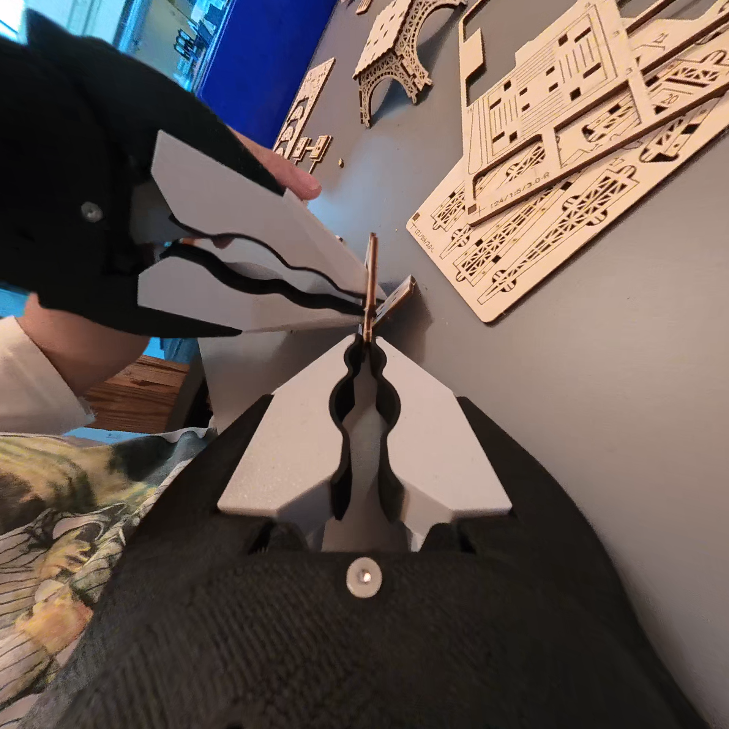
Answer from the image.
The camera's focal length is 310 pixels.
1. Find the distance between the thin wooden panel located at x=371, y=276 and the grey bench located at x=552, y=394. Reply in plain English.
roughly 85 millimeters
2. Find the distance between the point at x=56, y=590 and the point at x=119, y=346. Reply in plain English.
roughly 185 millimeters
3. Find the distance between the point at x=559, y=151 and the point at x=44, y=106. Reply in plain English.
roughly 173 millimeters
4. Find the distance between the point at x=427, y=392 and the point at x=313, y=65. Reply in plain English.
roughly 540 millimeters
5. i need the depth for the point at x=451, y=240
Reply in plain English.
About 150 millimeters from the camera.
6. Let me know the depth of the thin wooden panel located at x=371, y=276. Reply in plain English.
138 millimeters from the camera.
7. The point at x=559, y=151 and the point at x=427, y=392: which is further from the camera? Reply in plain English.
The point at x=559, y=151 is further away.
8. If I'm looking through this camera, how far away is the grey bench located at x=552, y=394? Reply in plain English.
Depth: 102 millimeters.
